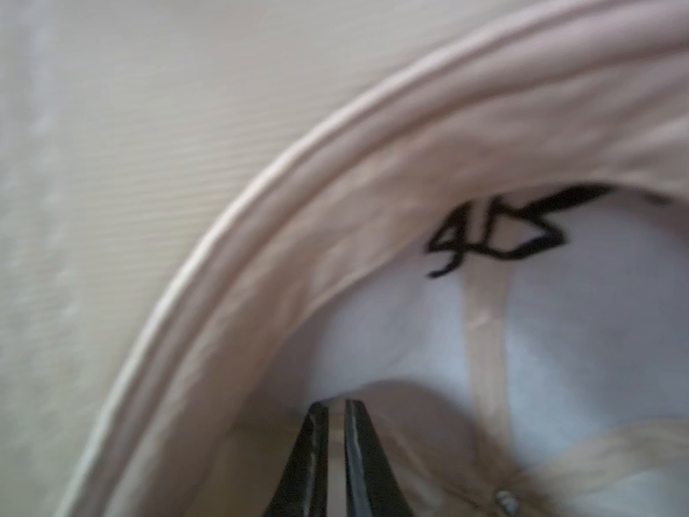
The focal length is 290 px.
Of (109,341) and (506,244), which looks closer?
(109,341)

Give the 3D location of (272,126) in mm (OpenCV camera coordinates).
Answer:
(-12, -20, 47)

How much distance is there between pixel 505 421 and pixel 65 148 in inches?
5.28

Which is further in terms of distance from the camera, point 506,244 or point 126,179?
point 506,244

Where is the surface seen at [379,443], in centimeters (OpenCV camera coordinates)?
(0.9, 4.5, 7.8)

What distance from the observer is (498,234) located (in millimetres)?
87

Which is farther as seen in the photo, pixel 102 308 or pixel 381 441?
pixel 381 441

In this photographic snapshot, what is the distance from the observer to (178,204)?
48mm

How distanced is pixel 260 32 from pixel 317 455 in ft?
0.28

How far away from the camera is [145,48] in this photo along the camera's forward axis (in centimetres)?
4.6

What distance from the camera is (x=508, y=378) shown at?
0.322ft

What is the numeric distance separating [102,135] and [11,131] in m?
0.02

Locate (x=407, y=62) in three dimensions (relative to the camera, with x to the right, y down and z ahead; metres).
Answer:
(0.010, -0.029, 0.045)

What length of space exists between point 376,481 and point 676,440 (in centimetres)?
10.1

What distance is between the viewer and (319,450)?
2.99 inches

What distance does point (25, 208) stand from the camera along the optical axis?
4.9 cm

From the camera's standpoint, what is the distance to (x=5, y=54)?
4.5 cm

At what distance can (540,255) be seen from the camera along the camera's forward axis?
0.09 metres

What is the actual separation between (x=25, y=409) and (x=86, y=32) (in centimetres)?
6.4

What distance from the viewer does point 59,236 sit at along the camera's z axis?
4.9cm
